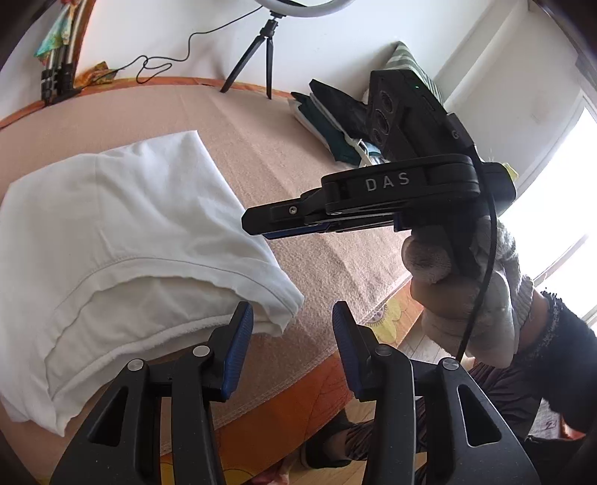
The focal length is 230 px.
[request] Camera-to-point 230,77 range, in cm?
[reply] Its depth is about 34.5 centimetres.
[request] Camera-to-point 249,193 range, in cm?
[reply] Its depth is about 20.9 centimetres.
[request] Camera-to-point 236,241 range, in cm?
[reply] Its depth is about 16.1 centimetres.
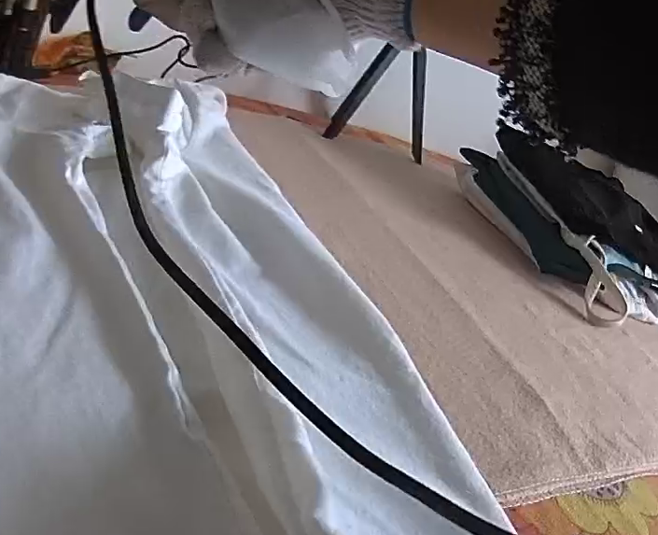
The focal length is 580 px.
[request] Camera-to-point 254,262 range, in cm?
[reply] Its depth is about 28.3 centimetres.
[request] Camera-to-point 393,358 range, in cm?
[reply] Its depth is about 24.4 centimetres.
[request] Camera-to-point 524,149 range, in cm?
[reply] Its depth is about 55.3 centimetres.
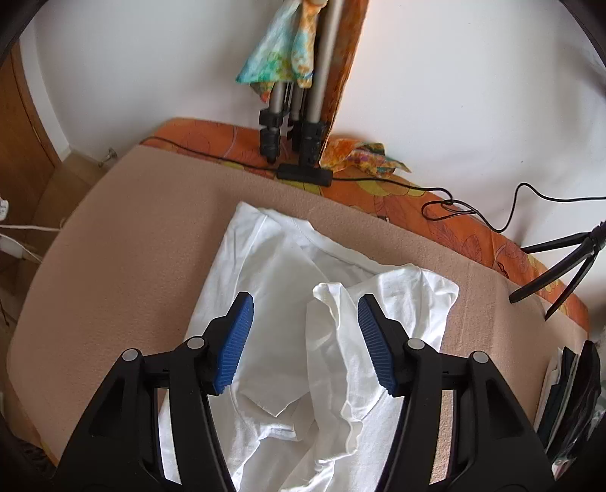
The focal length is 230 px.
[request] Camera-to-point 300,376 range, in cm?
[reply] Its depth is about 15.3 centimetres.
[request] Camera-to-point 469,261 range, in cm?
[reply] Its depth is about 25.3 centimetres.
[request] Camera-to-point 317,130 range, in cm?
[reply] Its depth is about 24.3 centimetres.
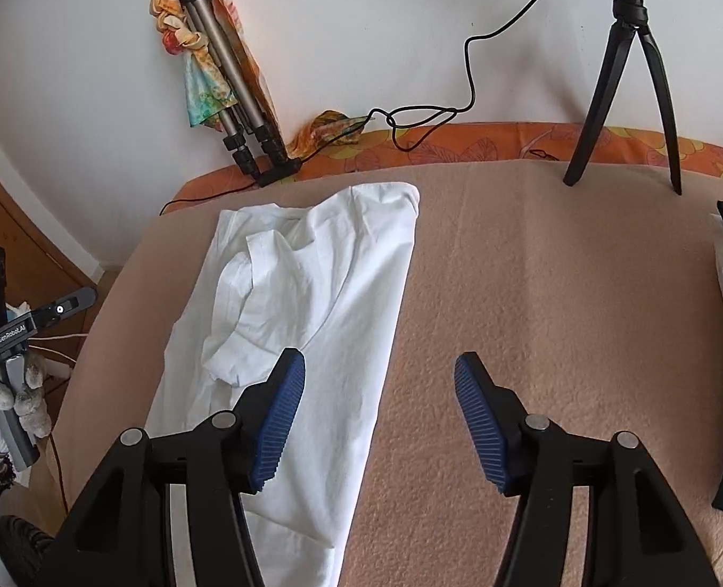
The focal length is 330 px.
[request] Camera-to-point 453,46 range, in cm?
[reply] Its depth is about 27.2 centimetres.
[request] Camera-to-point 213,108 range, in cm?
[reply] Its depth is about 34.2 centimetres.
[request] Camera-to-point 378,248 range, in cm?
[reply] Its depth is about 25.5 centimetres.
